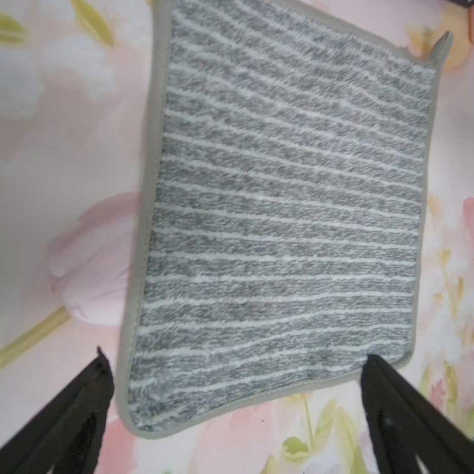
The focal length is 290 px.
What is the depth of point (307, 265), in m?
0.210
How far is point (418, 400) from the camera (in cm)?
7.3
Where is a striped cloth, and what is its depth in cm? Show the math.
Position in the image: (281, 253)
Opposite edges: (265, 396), (302, 13)
Apparent size = sqrt((302 - 265)^2 + (396 - 13)^2) = 385 px
True size: about 24.9 cm
Distance = focal length * true size / apparent size = 290 * 24.9 / 385 = 18.8 cm
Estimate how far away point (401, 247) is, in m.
0.259
